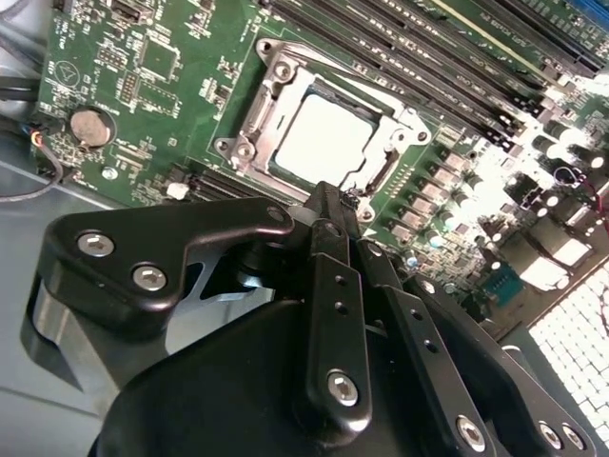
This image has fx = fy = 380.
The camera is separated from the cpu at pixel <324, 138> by 20 centimetres.
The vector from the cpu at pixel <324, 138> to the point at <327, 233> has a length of 9 centimetres.
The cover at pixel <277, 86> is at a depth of 19 centimetres.
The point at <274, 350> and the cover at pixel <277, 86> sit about 15 centimetres from each other.
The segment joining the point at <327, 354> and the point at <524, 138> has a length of 17 centimetres.
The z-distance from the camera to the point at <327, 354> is 7 centimetres.
